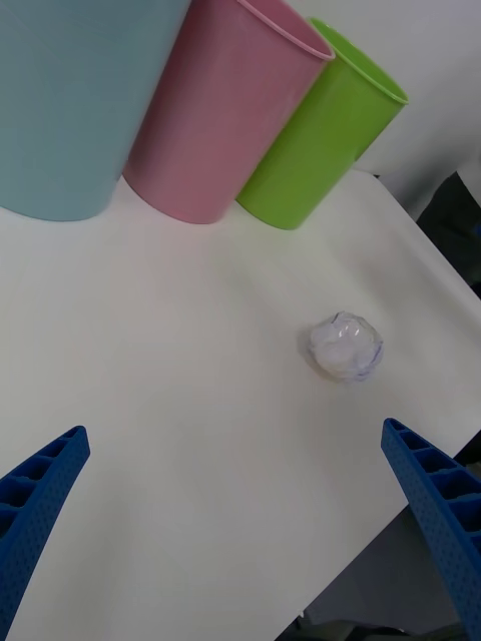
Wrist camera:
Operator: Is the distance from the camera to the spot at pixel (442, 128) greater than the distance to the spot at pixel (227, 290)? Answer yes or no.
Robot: Yes
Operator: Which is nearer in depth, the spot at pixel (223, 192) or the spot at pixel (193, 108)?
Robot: The spot at pixel (193, 108)
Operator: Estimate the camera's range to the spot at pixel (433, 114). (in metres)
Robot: 0.927 m
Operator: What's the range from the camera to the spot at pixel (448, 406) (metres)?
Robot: 0.488 m
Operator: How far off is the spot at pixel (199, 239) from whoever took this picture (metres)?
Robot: 0.442 m
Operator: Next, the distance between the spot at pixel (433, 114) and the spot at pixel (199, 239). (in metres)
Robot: 0.807 m
